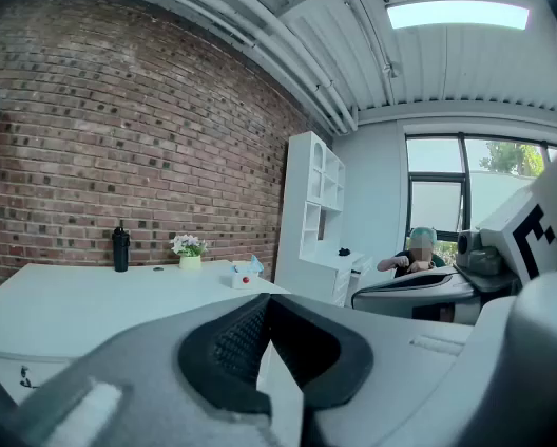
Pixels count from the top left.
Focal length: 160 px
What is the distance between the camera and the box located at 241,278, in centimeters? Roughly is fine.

67 centimeters

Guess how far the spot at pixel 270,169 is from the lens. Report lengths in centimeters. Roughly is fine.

139 centimeters

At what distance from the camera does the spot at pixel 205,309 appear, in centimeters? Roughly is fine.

8 centimeters

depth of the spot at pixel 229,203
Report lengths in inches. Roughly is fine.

43 inches

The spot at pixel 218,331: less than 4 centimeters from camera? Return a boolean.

False

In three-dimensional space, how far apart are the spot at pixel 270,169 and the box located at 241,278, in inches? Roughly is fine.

41 inches

